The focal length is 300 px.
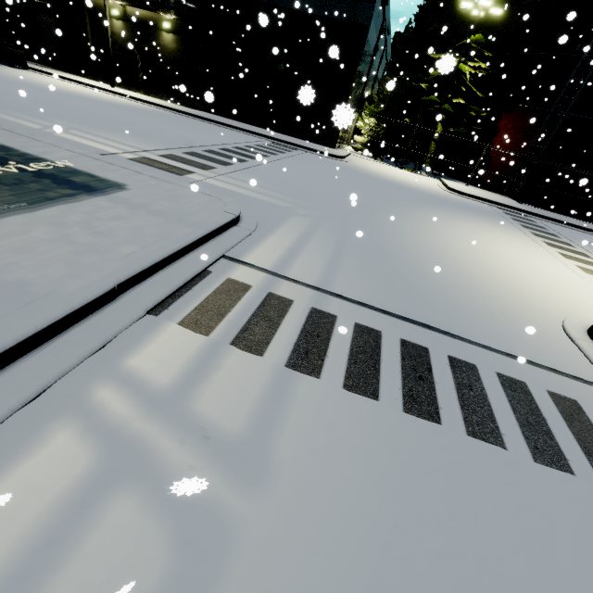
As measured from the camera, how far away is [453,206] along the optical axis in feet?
50.2

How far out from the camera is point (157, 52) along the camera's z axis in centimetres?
2359

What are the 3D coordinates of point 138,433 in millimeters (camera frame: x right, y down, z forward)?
(-1286, 1113, 2414)

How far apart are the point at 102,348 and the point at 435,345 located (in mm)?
4349

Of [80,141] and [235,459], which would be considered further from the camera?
[80,141]

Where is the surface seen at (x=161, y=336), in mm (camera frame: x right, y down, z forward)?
(-1515, 453, 3332)

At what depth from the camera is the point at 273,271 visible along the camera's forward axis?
519cm

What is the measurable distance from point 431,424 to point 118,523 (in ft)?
9.44

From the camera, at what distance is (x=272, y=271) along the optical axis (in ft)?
17.0

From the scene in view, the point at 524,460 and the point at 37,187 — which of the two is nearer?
the point at 524,460

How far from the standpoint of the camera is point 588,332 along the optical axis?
5.84 metres

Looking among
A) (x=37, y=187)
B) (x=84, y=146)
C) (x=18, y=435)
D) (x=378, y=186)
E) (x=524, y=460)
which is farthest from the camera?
(x=378, y=186)

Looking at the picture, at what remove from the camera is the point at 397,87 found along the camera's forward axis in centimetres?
2431

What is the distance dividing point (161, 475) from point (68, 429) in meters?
0.85

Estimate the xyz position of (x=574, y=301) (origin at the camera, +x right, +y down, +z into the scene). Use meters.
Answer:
(6.95, 0.13, 7.43)

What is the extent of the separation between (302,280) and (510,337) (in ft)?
12.2

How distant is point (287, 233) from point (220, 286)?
2867 millimetres

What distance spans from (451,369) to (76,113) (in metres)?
17.4

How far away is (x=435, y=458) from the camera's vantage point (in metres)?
2.84

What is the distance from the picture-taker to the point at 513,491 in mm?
2738

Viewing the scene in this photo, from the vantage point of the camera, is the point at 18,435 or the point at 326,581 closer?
the point at 326,581

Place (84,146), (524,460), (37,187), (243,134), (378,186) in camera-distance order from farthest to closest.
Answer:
1. (243,134)
2. (378,186)
3. (84,146)
4. (37,187)
5. (524,460)

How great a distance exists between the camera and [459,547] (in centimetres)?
226
